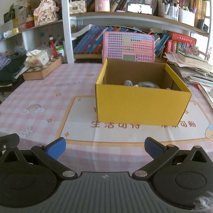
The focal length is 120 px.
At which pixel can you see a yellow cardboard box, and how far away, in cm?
(141,104), 28.3 cm

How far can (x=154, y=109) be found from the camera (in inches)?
11.27

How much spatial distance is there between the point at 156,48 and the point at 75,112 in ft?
2.216

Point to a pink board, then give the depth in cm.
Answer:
[128, 47], 66.0 cm

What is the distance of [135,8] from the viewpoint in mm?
520

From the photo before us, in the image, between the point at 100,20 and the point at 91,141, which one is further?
the point at 100,20

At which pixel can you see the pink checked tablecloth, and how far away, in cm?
[42, 91], 47.0 cm

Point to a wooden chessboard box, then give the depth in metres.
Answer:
(42,70), 0.550 metres

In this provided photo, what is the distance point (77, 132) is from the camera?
12.07 inches

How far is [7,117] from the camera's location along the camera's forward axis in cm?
34.3

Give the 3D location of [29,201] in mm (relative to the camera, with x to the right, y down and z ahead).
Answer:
(-30, 37, 30)

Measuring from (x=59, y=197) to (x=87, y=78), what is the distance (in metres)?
0.545

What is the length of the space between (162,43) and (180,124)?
603 millimetres

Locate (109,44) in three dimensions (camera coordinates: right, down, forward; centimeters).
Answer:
(1.9, -36.8, 66.4)

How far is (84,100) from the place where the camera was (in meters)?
0.417

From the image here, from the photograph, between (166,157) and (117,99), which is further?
(117,99)

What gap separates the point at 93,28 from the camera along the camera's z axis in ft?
2.191

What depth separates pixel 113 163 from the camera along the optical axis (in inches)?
10.67

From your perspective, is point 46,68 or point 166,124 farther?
point 46,68

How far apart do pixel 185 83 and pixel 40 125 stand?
679 mm

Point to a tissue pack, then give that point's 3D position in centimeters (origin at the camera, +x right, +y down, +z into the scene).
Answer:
[37, 58], at (-37.8, -26.8, 56.0)

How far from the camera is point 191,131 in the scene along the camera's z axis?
299 mm
